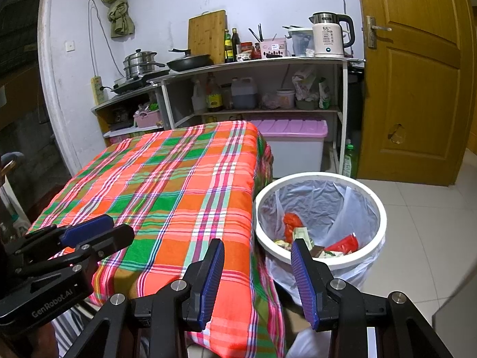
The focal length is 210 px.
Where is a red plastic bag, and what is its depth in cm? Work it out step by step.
Location: (292, 221)
Edges: (284, 234), (297, 215)
Size in the image = √((297 - 284)² + (234 - 215)²) = 23 px
Real size ≈ 5.2 cm
Depth = focal length × real size / size in the image = 210 × 5.2 / 23 = 47.5 cm
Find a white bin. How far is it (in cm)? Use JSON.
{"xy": [345, 207], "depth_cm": 42.7}
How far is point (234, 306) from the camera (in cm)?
19.3
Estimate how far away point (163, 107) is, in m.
1.110
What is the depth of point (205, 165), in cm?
42.7
